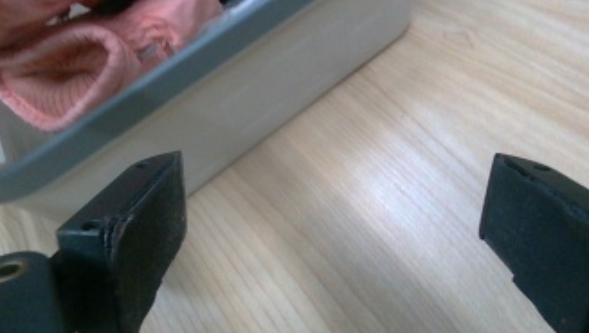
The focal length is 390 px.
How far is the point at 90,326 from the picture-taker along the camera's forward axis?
6.6cm

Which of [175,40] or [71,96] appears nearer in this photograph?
[71,96]

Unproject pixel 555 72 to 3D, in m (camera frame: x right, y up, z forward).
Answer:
(0.146, 0.052, 0.216)

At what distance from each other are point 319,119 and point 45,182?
14.4 centimetres

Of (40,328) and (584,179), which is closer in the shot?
(40,328)

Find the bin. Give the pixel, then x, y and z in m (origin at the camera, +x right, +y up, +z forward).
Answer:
[211,112], at (-0.040, 0.026, 0.189)

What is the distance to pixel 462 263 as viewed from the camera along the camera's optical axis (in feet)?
0.581

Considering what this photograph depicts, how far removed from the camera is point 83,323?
6.6 cm

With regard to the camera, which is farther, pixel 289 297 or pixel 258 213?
pixel 258 213

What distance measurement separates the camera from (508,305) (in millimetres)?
165

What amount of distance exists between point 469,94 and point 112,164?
0.626 feet

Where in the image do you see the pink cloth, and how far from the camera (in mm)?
(76, 4), 184 mm

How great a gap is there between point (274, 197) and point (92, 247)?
0.155 metres

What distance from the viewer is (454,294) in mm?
171

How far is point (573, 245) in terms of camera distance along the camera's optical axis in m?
0.068

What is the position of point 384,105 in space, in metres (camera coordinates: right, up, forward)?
(0.053, 0.036, 0.231)

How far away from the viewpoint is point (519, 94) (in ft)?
0.702

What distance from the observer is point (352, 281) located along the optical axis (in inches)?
7.25

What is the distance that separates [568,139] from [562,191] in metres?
0.151
